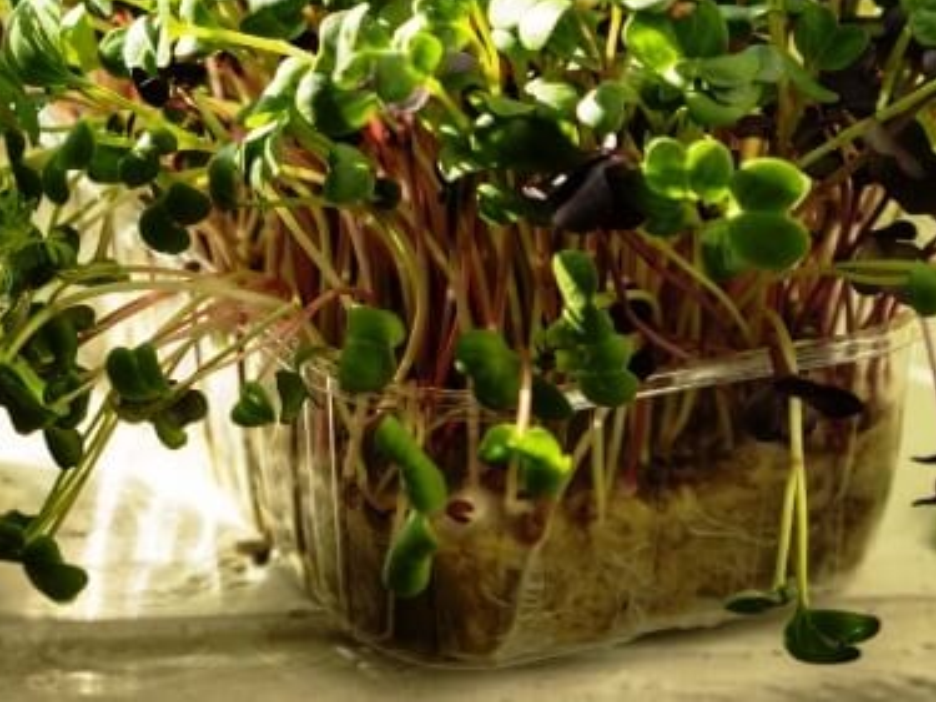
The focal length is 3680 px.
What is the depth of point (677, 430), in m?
0.69
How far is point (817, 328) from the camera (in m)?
0.70
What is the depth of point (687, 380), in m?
0.68
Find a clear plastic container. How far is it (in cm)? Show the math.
Location: (597, 525)
Endpoints: (278, 545), (897, 460)
Size in the image = sqrt((897 - 278)^2 + (545 - 460)^2) = 625 px
Real size: about 11.7 cm
Depth = focal length * real size / size in the image = 3680 * 11.7 / 625 = 68.9 cm
